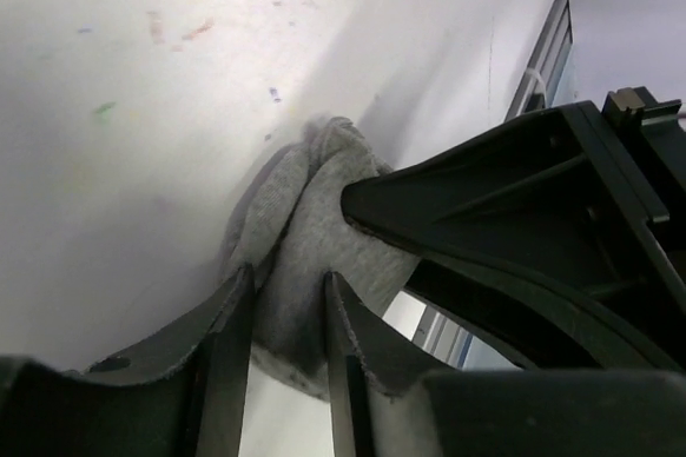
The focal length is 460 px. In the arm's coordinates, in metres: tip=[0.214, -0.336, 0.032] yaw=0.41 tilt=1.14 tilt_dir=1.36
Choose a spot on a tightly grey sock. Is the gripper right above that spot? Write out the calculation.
Tightly grey sock: pixel (294, 236)
Where the gripper would land: (284, 278)
Error right in the image ≈ 0.008 m
Error up in the image ≈ 0.013 m
Image right, in the arm's axes = (cos(yaw), sin(yaw)) = (cos(0.41), sin(0.41)) = (0.917, 0.399)
Image up, in the arm's axes = (-sin(yaw), cos(yaw)) = (-0.399, 0.917)
Move = error right × image right + error up × image up = 0.008 × (0.917, 0.399) + 0.013 × (-0.399, 0.917) = (0.002, 0.015) m
Target = tip + move = (0.214, -0.336) + (0.002, 0.015) = (0.216, -0.321) m
Length of the move = √(0.002² + 0.015²) = 0.015 m
Lined up (within 0.02 m)? 0.015 < 0.02, so yes
